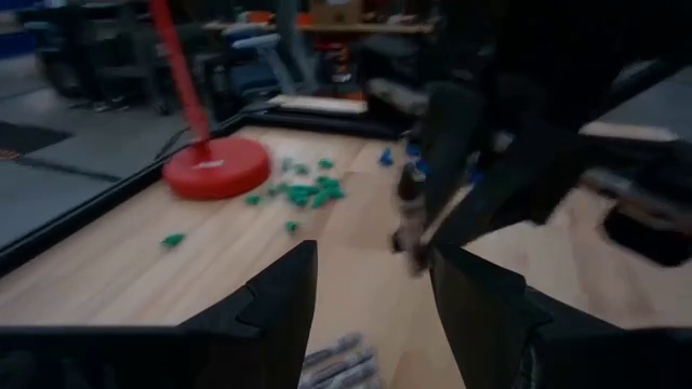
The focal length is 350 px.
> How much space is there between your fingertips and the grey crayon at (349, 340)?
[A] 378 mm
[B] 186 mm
B
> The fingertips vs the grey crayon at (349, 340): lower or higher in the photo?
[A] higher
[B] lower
A
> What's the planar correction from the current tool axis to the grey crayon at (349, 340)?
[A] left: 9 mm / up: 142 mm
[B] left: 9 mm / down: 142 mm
B
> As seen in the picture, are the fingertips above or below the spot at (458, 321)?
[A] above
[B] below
A
